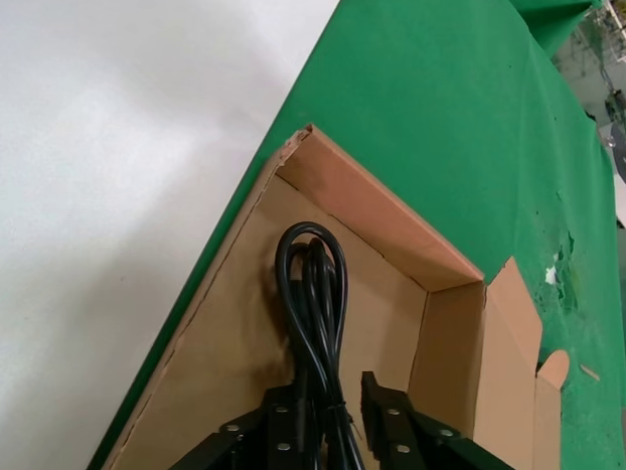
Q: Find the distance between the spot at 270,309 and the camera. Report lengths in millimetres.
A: 235 mm
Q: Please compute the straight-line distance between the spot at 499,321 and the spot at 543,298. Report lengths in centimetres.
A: 19 cm
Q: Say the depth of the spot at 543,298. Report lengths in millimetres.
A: 446 mm
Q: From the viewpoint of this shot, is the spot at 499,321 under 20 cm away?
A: nope
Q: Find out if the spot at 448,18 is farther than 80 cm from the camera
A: nope
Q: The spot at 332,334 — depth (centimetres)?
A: 20 cm
